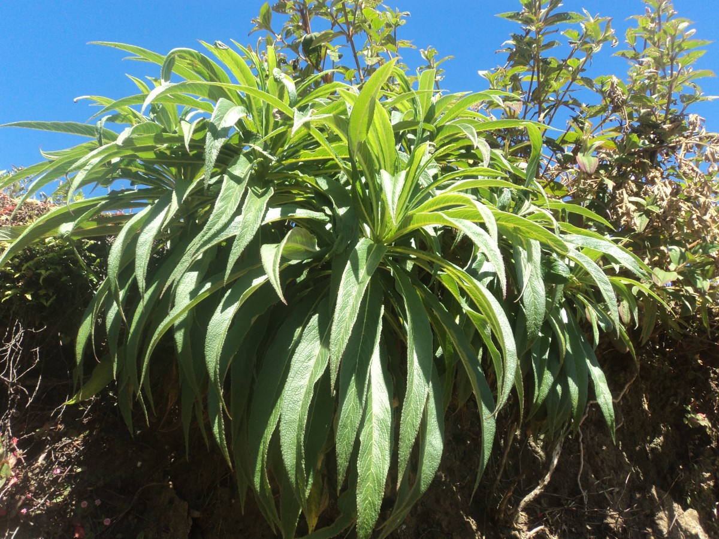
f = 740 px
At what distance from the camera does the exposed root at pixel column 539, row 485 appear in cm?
Approximately 130.2cm
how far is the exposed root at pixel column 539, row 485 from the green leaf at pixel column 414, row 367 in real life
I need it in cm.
Approximately 57.4cm
